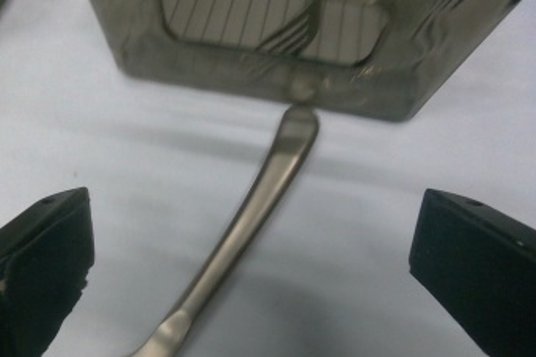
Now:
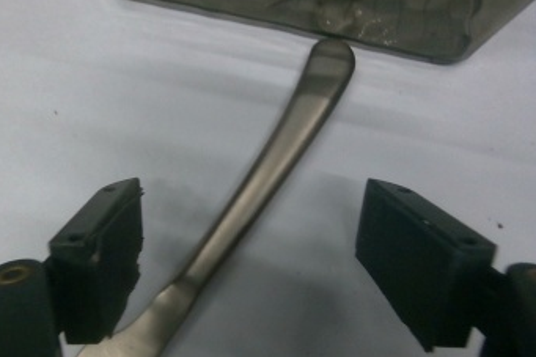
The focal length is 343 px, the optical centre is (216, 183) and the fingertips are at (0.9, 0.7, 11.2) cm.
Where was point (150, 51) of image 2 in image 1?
[150, 120]
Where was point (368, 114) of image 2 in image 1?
[333, 166]
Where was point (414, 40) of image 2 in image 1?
[367, 104]
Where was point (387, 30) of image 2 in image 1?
[345, 97]
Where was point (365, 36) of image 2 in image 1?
[327, 103]
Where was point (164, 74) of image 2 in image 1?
[161, 139]
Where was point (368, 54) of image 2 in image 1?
[331, 117]
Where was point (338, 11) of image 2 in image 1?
[304, 84]
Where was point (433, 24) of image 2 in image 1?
[383, 91]
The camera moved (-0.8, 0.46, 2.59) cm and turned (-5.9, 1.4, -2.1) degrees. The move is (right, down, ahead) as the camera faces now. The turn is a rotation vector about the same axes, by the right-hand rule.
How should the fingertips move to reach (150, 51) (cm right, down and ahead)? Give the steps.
In image 1: (150, 120)
Lens distortion: small
With the camera's turn undone = (150, 120) rotated by (5.9, -1.4, 2.1) degrees = (143, 80)
Parallax in y = 80 − 51 = 29 px
Pixels from centre = 80 − 183 = -103 px
Depth = (focal length × move down − pixels from centre × move ahead) / parallax = (343 × 0.46 − (-103) × 2.59) / 29 = (157.78 − (-266.77)) / 29 = 424.55 / 29 = 14.6 cm
Right of the camera = (x − centre x) × depth / focal length = (150 − 216) × 14.6 / 343 = -2.8 cm
Down from the camera = (y − centre y) × depth / focal length = (51 − 183) × 14.6 / 343 = -5.6 cm
From the fingertips = (right, down, depth) − fingertips = (-2.8, -5.6, 14.6) − (0.9, 0.7, 11.2) = (-3.7, -6.3, 3.4) cm
Between the fingers? no
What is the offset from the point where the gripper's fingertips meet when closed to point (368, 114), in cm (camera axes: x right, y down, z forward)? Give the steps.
In image 1: (333, 166)
Lens distortion: small
With the camera's turn undone = (333, 166) rotated by (5.9, -1.4, 2.1) degrees = (326, 135)
Parallax in x = 326 − 368 = -42 px
Pixels from centre = 326 − 216 = 110 px
Depth = (focal length × move right − pixels from centre × move ahead) / parallax = (343 × (-0.8) − 110 × 2.59) / (-42) = (-274.4 − 284.9) / (-42) = -559.3 / (-42) = 13.3 cm
Right of the camera = (x − centre x) × depth / focal length = (368 − 216) × 13.3 / 343 = 5.9 cm
Down from the camera = (y − centre y) × depth / focal length = (114 − 183) × 13.3 / 343 = -2.7 cm
From the fingertips = (right, down, depth) − fingertips = (5.9, -2.7, 13.3) − (0.9, 0.7, 11.2) = (5.0, -3.4, 2.1) cm
Between the fingers? no
